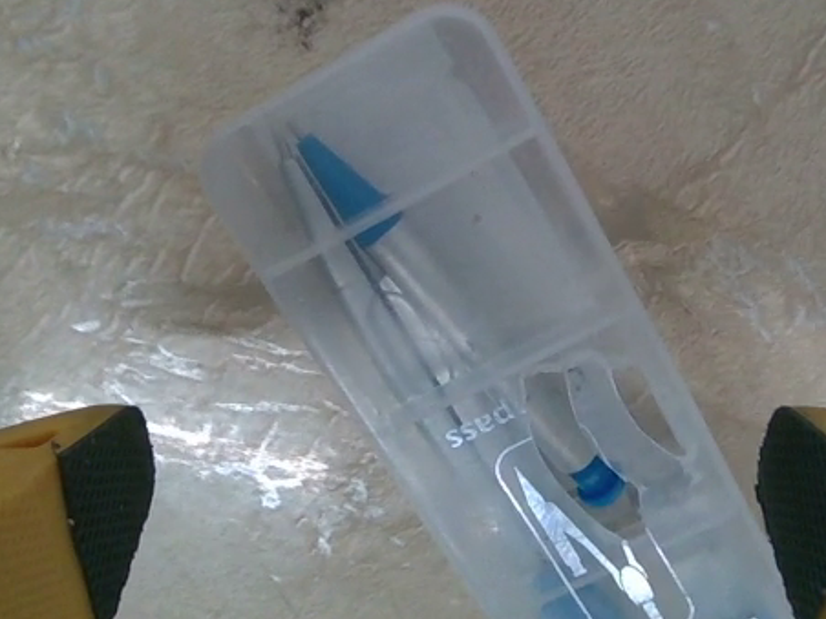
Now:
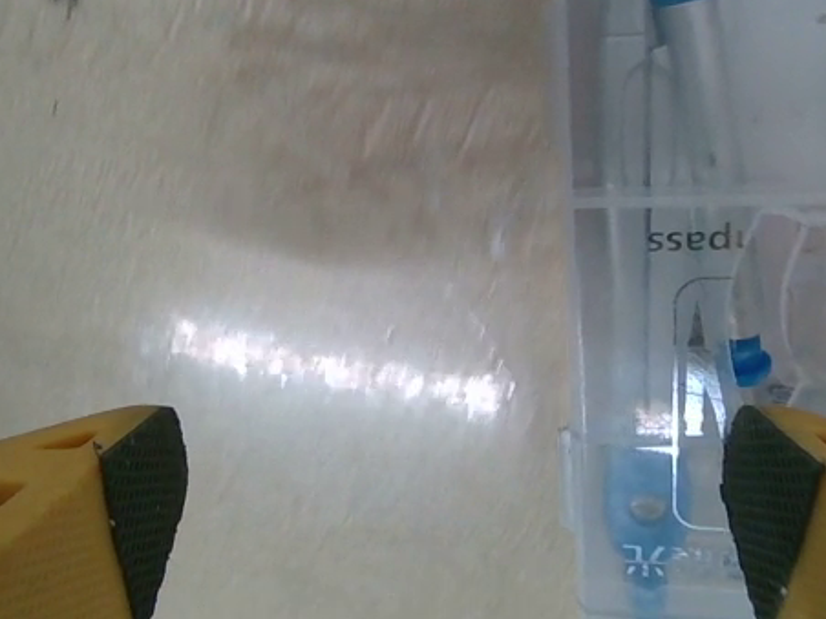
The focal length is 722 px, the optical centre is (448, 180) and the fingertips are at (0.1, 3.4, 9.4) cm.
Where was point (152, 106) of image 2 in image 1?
[1, 392]
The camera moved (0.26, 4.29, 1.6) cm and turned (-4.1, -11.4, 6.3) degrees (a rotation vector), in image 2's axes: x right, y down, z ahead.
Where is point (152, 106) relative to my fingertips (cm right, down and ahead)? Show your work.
Match in image 1: (1, 392)
Lens distortion: small
With the camera's turn undone = (1, 392) rotated by (4.1, 11.4, -6.3) degrees = (206, 356)
Disparity in y = 356 - 106 = 250 px
Pixels from centre = 356 - 180 = 176 px
Depth = (focal length × move down - pixels from centre × move ahead) / disparity = (722 × 4.29 - 176 × 1.6) / 250 = (3097.38 - 281.6) / 250 = 2815.78 / 250 = 11.3 cm
Right of the camera = (x - centre x) × depth / focal length = (152 - 448) × 11.3 / 722 = -4.6 cm
Down from the camera = (y - centre y) × depth / focal length = (106 - 180) × 11.3 / 722 = -1.2 cm
Offset = (right, down, depth) - fingertips = (-4.6, -1.2, 11.3) - (0.1, 3.4, 9.4) = (-4.7, -4.6, 1.9) cm
Between the fingers? no
